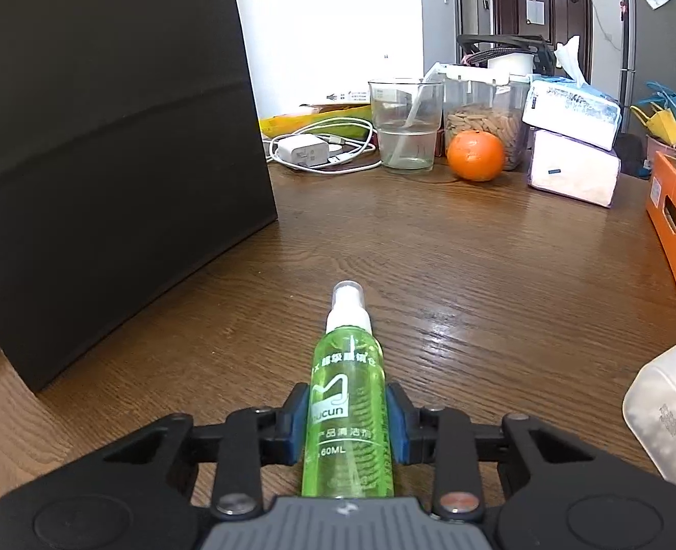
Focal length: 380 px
**Quick one: the charger at x=300, y=151 or the wooden table at x=479, y=265, which is farther out from the camera? Answer in a sentence.**
I think the charger.

**How far away from the viewer does the big black box at x=96, y=152 sit? In cm, please. Tell me briefly.**
Somewhere near 19.2 cm.

**Is it the case that the surface at x=609, y=64 lies farther from the camera than the surface at x=453, y=297? (yes/no)**
yes

